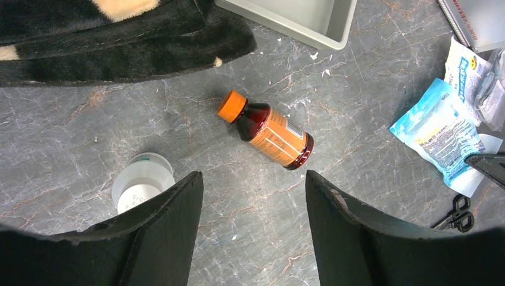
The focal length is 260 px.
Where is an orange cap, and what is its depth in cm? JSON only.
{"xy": [234, 102], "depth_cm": 23.8}
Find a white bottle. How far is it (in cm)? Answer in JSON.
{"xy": [144, 180], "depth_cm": 17.0}
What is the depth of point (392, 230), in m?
0.066
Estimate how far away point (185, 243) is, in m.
0.110
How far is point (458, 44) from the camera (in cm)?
34.8
